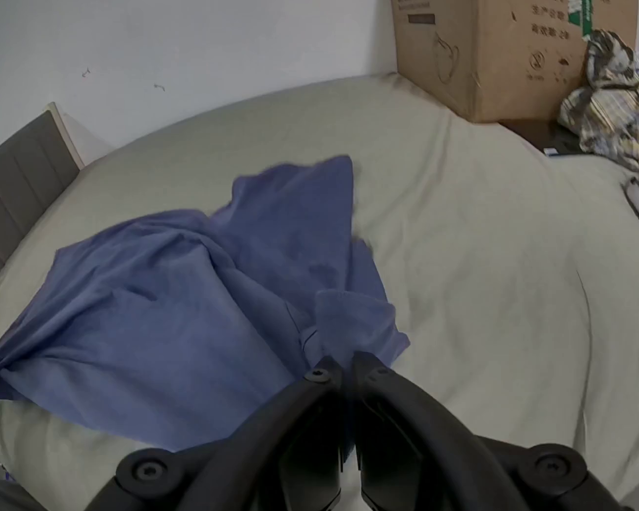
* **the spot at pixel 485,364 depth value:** 7 in
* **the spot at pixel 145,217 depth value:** 17 in
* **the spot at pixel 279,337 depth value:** 9 in
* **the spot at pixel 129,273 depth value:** 12 in
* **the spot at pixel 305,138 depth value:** 20 in
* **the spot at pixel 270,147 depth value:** 20 in
